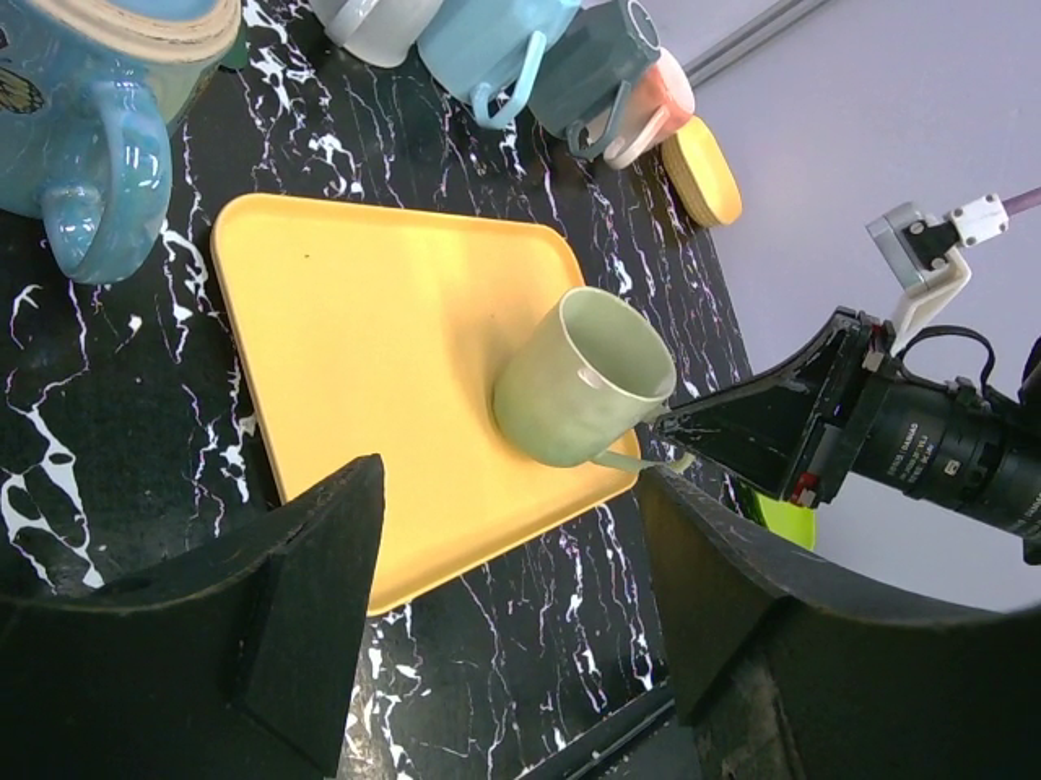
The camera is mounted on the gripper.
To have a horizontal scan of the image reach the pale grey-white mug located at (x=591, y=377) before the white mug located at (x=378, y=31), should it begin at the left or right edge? right
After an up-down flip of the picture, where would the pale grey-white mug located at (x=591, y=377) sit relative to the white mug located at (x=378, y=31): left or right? right
